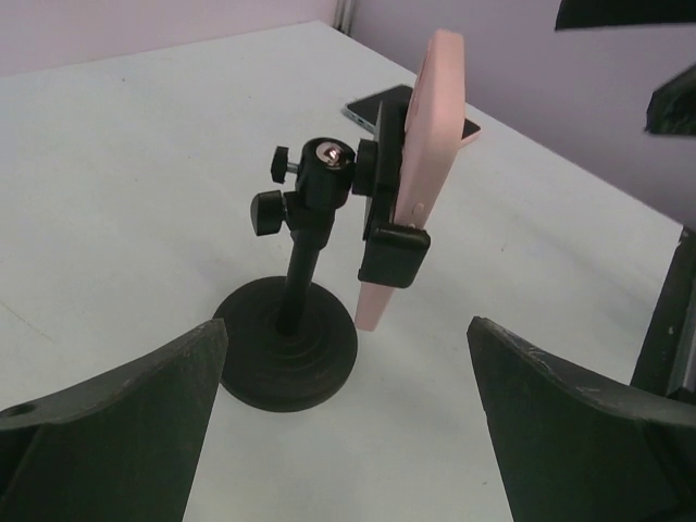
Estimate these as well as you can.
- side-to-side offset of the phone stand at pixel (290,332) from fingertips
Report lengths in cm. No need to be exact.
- Left: 4cm
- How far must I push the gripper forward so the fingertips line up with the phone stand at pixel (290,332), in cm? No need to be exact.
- 8cm
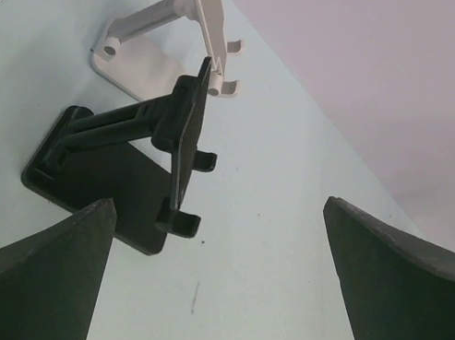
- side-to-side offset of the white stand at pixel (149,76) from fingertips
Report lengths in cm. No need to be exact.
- Left: 6cm
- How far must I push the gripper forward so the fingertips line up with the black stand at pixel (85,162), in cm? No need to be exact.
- 8cm
